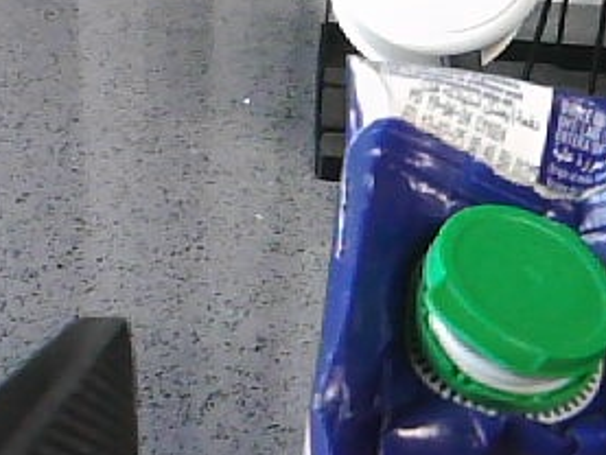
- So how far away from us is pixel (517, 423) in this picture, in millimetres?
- 153 mm.
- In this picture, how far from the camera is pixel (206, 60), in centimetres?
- 57.0 cm.
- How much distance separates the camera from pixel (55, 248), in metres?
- 0.451 m.
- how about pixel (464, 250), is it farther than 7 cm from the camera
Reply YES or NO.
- YES.
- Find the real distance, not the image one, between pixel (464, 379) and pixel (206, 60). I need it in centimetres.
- 43.6 cm.
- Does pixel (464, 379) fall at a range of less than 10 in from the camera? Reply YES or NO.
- YES.
